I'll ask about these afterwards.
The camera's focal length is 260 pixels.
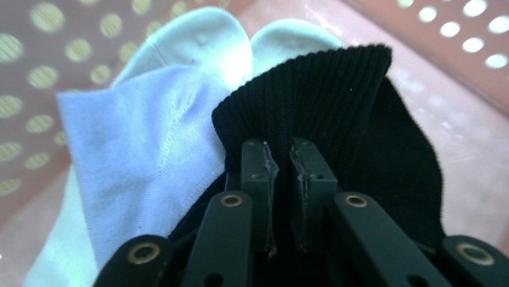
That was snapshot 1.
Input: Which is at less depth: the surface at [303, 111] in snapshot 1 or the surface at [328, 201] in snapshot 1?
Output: The surface at [328, 201] in snapshot 1
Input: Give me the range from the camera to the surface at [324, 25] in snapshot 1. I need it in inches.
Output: ~6.6 in
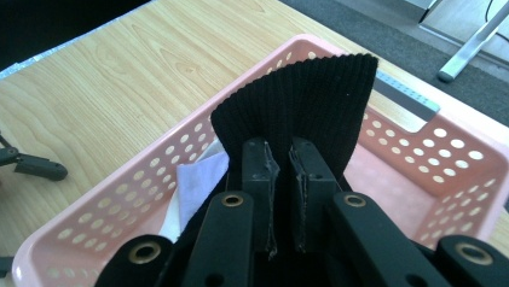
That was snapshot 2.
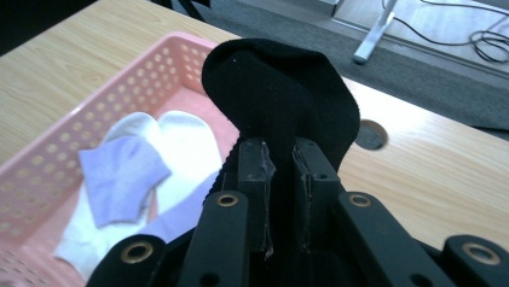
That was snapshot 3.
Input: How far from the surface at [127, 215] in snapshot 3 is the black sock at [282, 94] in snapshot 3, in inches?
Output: ~9.1 in
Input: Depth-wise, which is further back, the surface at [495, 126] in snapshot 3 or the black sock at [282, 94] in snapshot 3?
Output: The surface at [495, 126] in snapshot 3
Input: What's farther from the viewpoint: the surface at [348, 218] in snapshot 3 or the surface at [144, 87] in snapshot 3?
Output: The surface at [144, 87] in snapshot 3
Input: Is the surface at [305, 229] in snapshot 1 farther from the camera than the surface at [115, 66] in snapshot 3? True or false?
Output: False
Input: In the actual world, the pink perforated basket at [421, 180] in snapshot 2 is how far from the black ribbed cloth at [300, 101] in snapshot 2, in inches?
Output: ~8.5 in
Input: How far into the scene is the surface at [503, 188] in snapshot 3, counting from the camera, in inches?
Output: ~12.1 in
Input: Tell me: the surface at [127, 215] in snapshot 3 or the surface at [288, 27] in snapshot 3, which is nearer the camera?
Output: The surface at [127, 215] in snapshot 3
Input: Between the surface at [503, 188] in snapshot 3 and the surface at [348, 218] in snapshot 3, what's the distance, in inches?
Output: ~14.4 in
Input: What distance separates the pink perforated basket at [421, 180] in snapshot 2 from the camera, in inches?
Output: ~10.4 in
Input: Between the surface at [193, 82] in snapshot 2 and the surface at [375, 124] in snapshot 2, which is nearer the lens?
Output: The surface at [375, 124] in snapshot 2
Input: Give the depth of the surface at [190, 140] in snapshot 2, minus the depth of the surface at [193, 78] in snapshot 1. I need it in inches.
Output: 3.7 in
